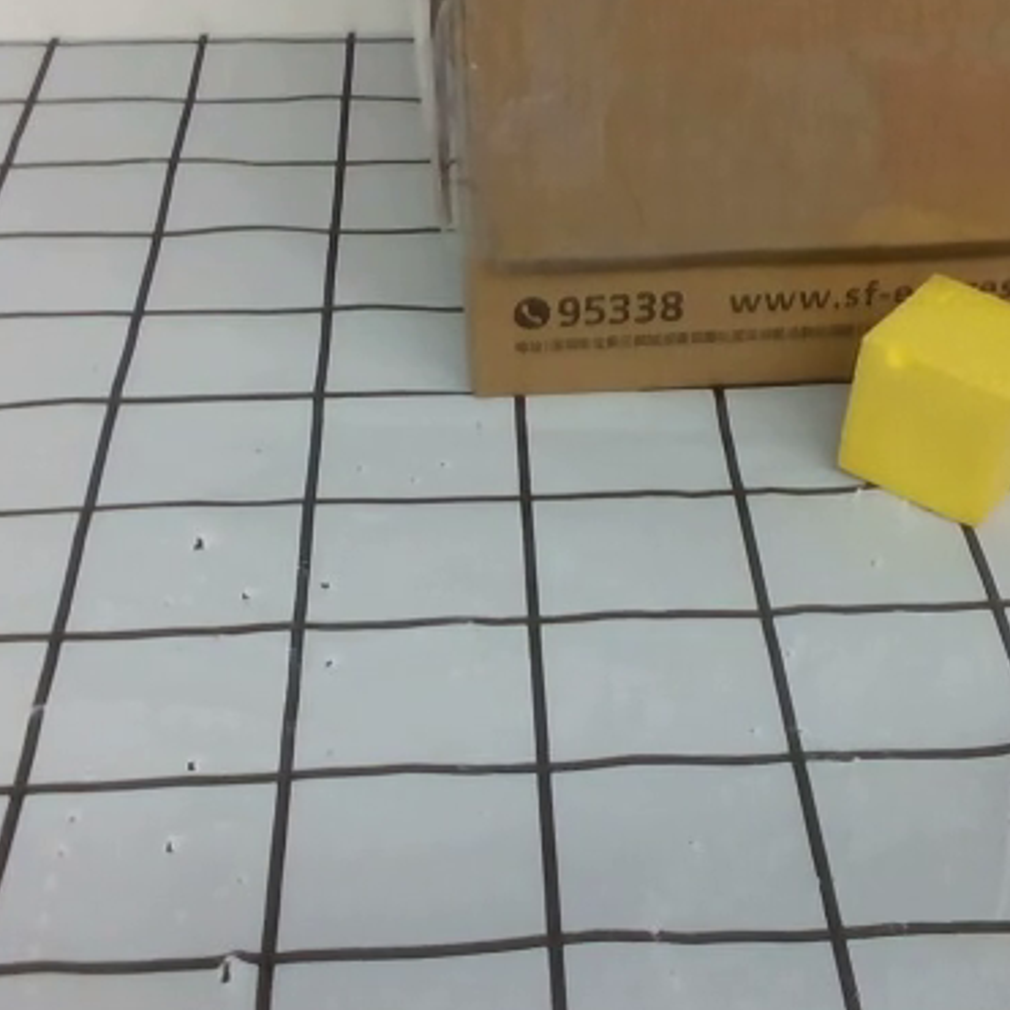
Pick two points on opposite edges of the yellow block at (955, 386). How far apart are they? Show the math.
Physical size ≈ 4.9 cm
Edges: (910, 501), (992, 296)
Size in pixels = √((992 − 910)² + (501 − 296)²) = 221 px
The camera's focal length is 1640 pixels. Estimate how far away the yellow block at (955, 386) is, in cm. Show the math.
Distance from the camera = focal length × physical size / size in pixels = 1640 × 4.9 / 221 = 36.4 cm
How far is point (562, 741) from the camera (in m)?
0.318
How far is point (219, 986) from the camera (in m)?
0.276
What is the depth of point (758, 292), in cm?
38.6
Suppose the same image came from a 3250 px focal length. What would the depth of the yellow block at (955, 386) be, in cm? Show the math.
Distance from the camera = focal length × physical size / size in pixels = 3250 × 4.9 / 221 = 72.1 cm
